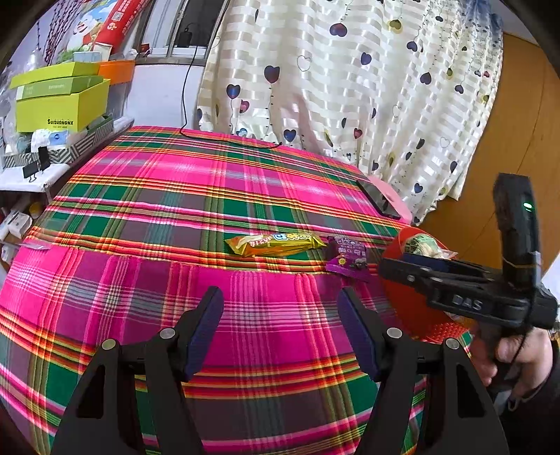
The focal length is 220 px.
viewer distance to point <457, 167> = 74.3 cm
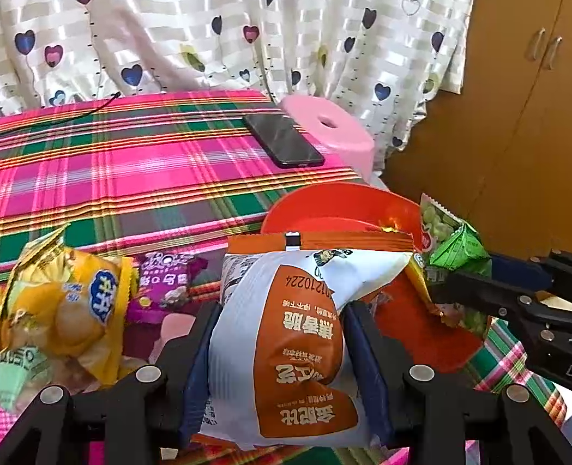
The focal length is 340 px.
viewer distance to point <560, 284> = 15.1 cm
